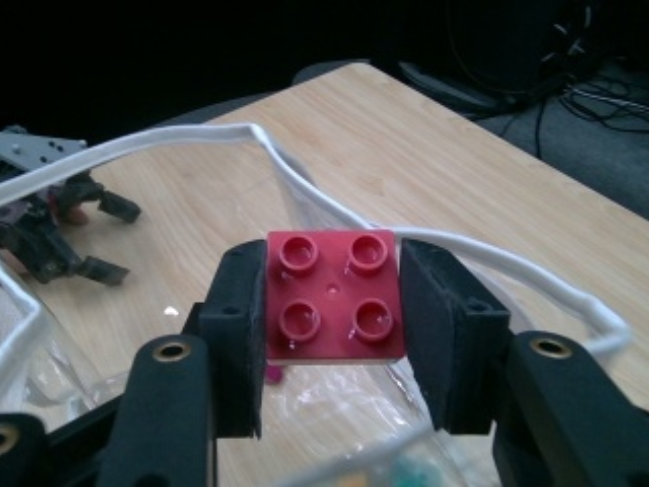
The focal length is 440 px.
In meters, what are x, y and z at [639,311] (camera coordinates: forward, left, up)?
(0.389, -0.266, -0.057)

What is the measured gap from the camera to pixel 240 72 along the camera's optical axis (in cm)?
145.5

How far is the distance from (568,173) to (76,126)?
153.2 centimetres

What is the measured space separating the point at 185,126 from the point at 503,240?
32.4 centimetres

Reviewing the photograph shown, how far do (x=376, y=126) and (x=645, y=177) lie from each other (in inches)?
50.18

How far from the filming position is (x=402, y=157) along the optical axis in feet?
1.73

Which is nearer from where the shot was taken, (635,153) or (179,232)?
(179,232)

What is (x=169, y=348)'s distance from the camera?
6.8cm

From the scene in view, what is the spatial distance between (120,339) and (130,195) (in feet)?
0.61

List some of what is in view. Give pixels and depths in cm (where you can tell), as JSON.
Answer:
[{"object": "red four-stud brick", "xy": [333, 295], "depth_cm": 10.8}, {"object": "rim wire", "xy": [118, 153]}]

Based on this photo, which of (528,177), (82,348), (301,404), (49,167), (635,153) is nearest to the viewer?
(49,167)

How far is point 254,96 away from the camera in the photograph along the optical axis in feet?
5.05

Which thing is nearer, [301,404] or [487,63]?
[301,404]

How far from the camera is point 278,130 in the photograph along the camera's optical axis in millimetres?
565

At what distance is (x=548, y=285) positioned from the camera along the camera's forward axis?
16.1cm

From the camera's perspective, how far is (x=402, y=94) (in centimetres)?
61.8

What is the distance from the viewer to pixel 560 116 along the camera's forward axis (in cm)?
165.1

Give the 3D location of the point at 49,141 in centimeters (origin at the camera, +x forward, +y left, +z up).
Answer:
(34.3, 22.4, 8.4)
